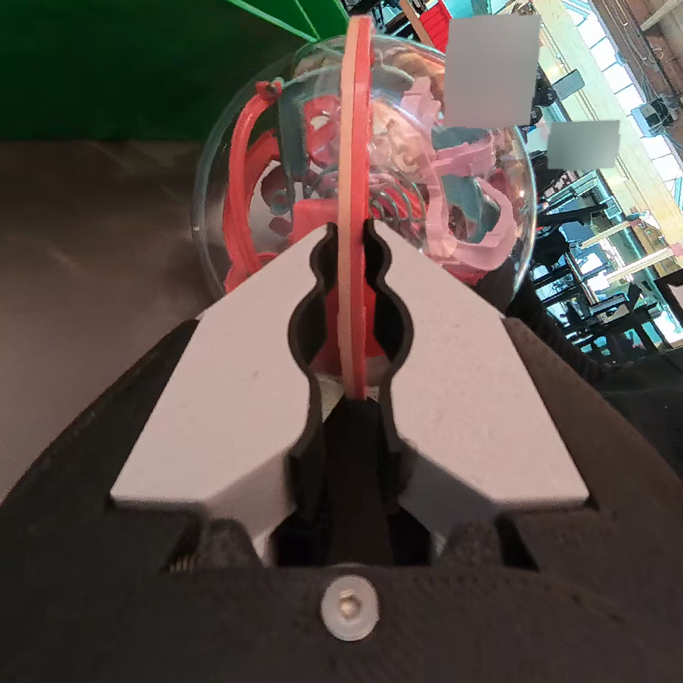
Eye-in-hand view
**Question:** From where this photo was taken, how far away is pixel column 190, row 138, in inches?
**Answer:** 10.7 in

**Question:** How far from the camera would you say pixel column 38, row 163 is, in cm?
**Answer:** 18.5 cm

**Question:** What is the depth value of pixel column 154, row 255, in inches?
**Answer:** 8.6 in

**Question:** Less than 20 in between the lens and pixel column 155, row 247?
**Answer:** yes

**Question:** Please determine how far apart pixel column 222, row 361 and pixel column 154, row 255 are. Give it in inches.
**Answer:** 6.1 in

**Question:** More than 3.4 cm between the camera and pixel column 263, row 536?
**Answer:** yes

